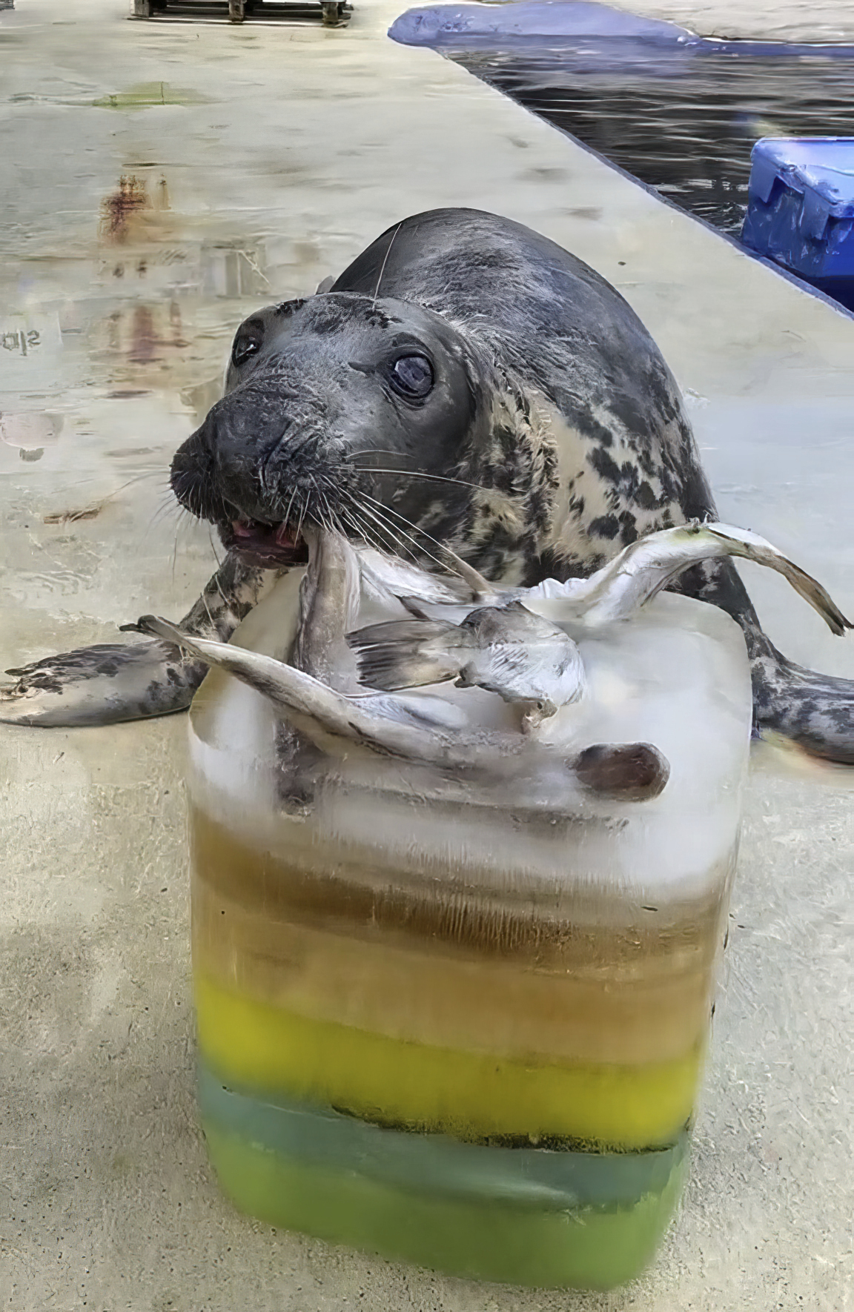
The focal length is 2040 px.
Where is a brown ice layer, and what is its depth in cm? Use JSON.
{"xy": [455, 961], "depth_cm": 108.5}
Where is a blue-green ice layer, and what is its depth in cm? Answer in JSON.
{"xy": [438, 1156], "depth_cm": 114.5}
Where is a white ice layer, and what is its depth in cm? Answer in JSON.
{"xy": [533, 802], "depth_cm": 104.1}
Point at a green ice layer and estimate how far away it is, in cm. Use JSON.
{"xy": [444, 1194], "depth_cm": 116.2}
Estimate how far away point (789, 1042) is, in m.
1.43
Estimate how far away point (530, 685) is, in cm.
103.5
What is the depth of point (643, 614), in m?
1.15
